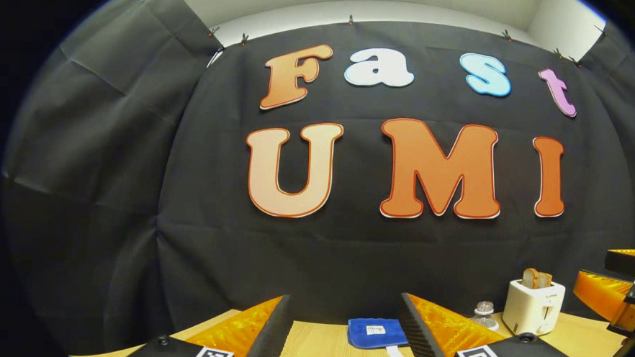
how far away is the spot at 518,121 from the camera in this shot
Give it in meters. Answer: 0.529 meters
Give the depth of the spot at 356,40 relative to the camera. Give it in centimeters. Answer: 77.5 centimeters
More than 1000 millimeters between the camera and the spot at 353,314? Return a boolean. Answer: false
